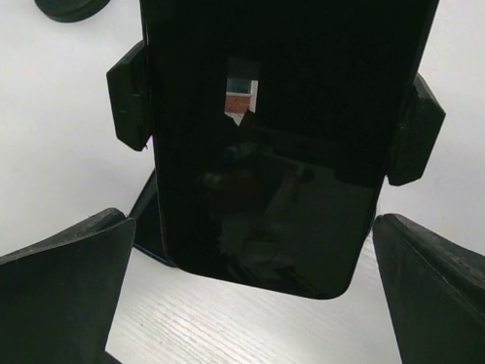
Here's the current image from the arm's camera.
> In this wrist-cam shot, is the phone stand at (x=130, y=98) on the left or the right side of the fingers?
Left.
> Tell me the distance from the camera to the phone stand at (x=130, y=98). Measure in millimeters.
112 mm.
